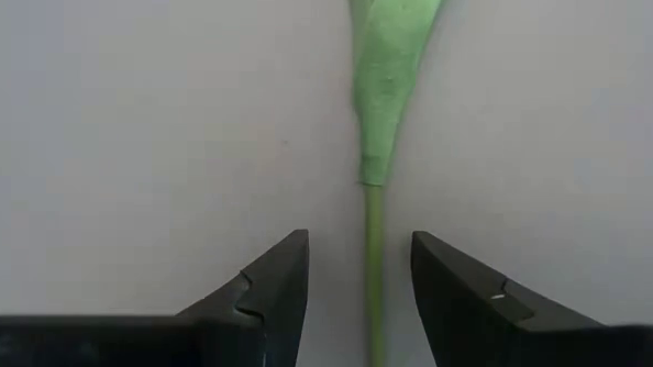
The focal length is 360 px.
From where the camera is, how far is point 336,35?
0.365ft

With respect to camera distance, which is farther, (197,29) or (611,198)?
(197,29)

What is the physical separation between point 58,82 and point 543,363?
0.536 ft

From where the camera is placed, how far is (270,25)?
0.115 metres

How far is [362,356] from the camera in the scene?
11.4cm

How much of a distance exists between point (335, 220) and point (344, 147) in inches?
0.91

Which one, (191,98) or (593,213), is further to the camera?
(191,98)

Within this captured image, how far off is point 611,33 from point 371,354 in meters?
0.117

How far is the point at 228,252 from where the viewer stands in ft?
0.395

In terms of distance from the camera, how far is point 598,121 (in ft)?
0.324

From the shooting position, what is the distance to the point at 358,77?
0.353 feet

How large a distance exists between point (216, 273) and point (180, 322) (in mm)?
91

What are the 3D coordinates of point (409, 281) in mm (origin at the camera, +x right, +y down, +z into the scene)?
(26, 31, 111)

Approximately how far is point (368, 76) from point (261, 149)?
0.042 meters

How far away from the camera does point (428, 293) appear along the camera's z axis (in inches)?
3.56

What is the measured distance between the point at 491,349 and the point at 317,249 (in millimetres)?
62

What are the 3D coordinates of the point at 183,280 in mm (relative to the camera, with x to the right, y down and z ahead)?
(-50, 34, 124)

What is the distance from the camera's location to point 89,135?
128mm

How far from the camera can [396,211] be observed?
110 millimetres

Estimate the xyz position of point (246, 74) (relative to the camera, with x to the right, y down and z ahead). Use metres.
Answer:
(-0.026, -0.036, 0.117)

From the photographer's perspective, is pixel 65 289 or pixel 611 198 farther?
pixel 65 289
